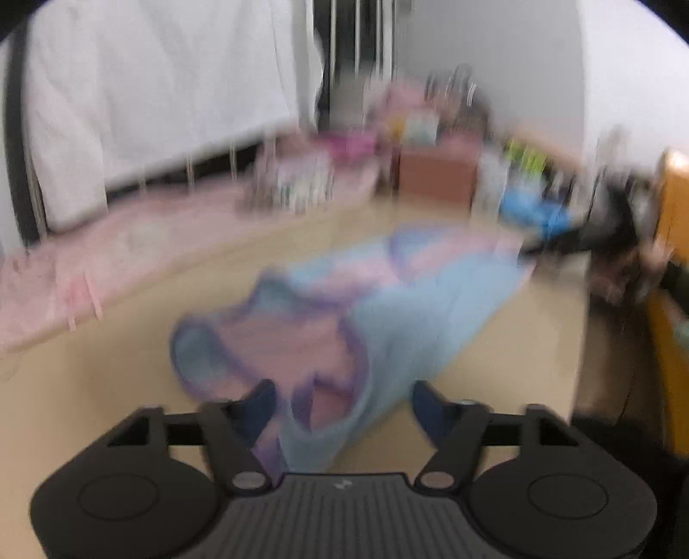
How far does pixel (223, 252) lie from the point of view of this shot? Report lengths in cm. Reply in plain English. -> Pixel (223, 252) has a depth from the camera of 46.5 centimetres.
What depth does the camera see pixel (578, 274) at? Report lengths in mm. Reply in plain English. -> Pixel (578, 274) appears at a camera distance of 405 millimetres.
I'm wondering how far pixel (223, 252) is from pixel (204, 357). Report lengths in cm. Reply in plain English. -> The vector from pixel (204, 357) to pixel (223, 252) has a length of 26.4 centimetres.
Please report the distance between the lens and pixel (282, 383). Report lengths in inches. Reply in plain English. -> Measured from the camera, pixel (282, 383) is 9.3 inches away.
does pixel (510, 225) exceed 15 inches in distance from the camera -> yep
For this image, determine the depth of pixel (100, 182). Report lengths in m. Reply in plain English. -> Pixel (100, 182) sits 0.468 metres from the camera.
